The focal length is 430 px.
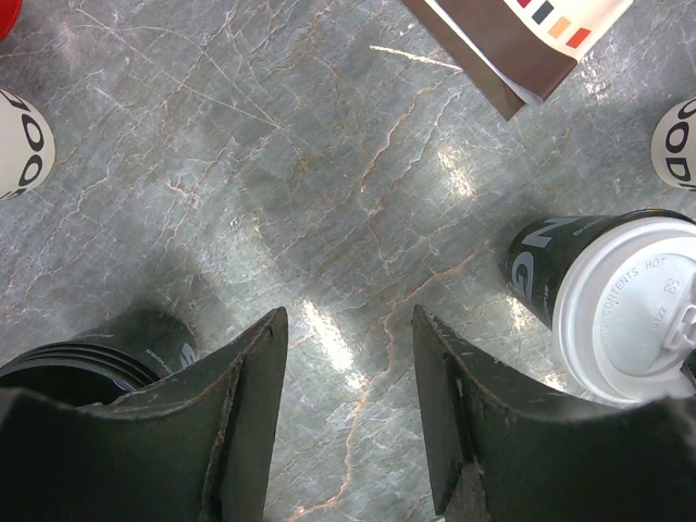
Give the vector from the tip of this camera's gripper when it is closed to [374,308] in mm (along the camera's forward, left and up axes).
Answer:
(146, -16, -13)

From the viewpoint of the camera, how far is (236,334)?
0.948 ft

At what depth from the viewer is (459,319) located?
304 mm

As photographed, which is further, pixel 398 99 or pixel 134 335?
pixel 398 99

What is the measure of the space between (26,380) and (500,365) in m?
0.19

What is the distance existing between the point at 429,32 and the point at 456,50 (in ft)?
0.07

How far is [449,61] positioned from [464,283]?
0.15 meters

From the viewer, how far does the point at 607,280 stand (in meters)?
0.19

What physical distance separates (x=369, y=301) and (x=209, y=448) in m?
0.23

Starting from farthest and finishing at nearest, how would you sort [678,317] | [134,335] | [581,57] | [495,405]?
[581,57] > [134,335] > [678,317] > [495,405]

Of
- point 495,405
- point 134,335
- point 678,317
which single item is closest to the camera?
point 495,405

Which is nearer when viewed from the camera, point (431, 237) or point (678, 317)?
point (678, 317)

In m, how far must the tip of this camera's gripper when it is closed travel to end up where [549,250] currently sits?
0.13

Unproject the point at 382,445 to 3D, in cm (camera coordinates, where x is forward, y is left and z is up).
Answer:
(31.8, -2.1, -13.7)

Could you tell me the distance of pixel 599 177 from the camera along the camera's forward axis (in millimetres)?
294

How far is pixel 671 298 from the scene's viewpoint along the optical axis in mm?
193

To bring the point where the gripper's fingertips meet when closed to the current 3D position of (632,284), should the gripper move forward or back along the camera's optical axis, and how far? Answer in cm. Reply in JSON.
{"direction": "forward", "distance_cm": 4.2}

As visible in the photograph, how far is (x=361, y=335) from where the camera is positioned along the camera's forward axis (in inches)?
11.75

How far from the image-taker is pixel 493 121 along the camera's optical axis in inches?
10.94

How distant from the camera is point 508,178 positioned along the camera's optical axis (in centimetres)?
28.7

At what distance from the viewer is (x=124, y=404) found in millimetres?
71

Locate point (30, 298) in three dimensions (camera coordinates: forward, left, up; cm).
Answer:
(27.0, 20.7, -2.3)

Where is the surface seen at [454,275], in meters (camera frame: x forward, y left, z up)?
(0.297, -0.069, -0.009)

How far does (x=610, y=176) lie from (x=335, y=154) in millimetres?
192

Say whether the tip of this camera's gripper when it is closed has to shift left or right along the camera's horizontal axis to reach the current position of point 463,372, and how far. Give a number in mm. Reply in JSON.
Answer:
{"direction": "right", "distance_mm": 24}

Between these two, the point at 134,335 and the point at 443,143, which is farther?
the point at 443,143
